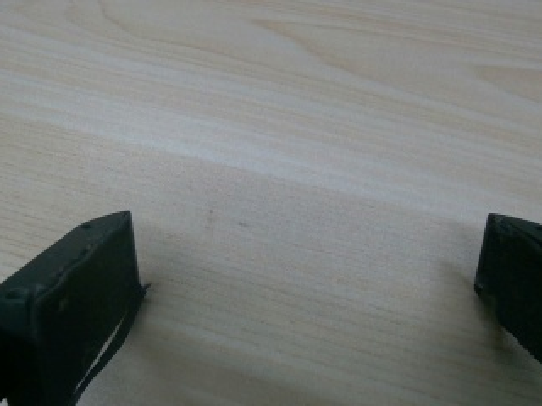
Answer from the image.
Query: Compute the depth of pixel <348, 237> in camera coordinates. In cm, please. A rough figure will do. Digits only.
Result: 11
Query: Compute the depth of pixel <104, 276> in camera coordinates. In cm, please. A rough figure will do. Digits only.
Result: 7
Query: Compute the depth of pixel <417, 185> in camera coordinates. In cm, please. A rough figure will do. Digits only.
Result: 12
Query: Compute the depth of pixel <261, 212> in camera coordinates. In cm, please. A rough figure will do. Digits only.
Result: 11
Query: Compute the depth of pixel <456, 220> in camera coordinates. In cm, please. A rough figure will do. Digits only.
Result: 11
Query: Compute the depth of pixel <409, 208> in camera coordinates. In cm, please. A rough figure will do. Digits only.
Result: 11
